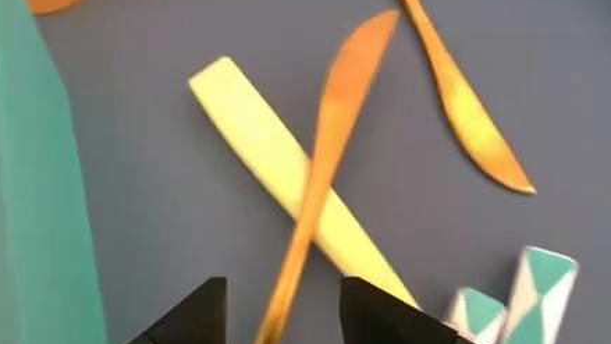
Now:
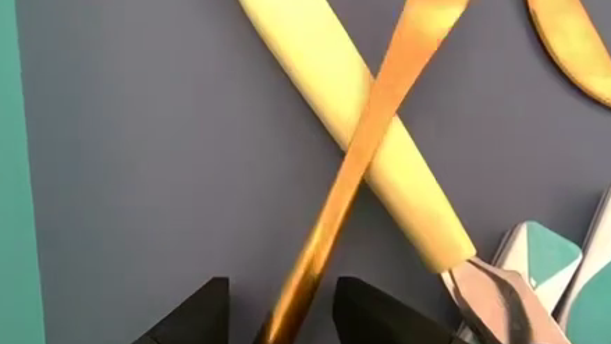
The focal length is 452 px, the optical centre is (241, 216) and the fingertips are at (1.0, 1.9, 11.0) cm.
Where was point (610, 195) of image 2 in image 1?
[521, 262]
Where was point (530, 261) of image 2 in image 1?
[469, 319]
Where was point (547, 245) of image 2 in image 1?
[480, 305]
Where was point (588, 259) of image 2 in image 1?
[511, 313]
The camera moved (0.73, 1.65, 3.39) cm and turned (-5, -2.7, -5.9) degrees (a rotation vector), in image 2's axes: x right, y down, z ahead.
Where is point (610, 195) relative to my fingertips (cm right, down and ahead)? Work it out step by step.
In image 1: (521, 262)
Lens distortion: small
With the camera's turn undone = (521, 262) rotated by (5, 2.7, 5.9) degrees = (545, 254)
Shift in x = 545 − 610 = -65 px
Pixels from centre = 545 − 241 = 304 px
Depth = (focal length × move right − pixels from centre × move ahead) / shift = (452 × 0.73 − 304 × 3.39) / (-65) = (329.96 − 1030.56) / (-65) = -700.6 / (-65) = 10.8 cm
Right of the camera = (x − centre x) × depth / focal length = (610 − 241) × 10.8 / 452 = 8.8 cm
Down from the camera = (y − centre y) × depth / focal length = (195 − 216) × 10.8 / 452 = -0.5 cm
From the fingertips = (right, down, depth) − fingertips = (8.8, -0.5, 10.8) − (1.0, 1.9, 11.0) = (7.8, -2.4, -0.2) cm
Between the fingers? no
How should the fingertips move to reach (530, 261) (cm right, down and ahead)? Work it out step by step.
In image 1: (469, 319)
Lens distortion: small
With the camera's turn undone = (469, 319) rotated by (5, 2.7, 5.9) degrees = (482, 304)
Shift in x = 482 − 530 = -48 px
Pixels from centre = 482 − 241 = 241 px
Depth = (focal length × move right − pixels from centre × move ahead) / shift = (452 × 0.73 − 241 × 3.39) / (-48) = (329.96 − 816.99) / (-48) = -487.03 / (-48) = 10.1 cm
Right of the camera = (x − centre x) × depth / focal length = (530 − 241) × 10.1 / 452 = 6.5 cm
Down from the camera = (y − centre y) × depth / focal length = (261 − 216) × 10.1 / 452 = 1.0 cm
From the fingertips = (right, down, depth) − fingertips = (6.5, 1.0, 10.1) − (1.0, 1.9, 11.0) = (5.5, -0.9, -0.9) cm
Between the fingers? no
